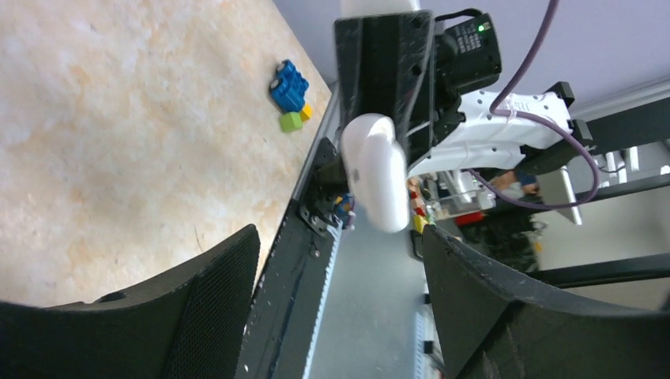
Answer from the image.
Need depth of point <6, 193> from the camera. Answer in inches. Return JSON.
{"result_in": 9.5}

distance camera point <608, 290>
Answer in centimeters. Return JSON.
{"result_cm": 360.0}

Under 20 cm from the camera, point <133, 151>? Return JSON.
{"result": false}

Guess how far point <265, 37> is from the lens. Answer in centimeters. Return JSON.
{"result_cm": 58.5}

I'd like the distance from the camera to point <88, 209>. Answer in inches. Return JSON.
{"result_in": 11.2}

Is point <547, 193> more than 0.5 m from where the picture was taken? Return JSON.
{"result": true}

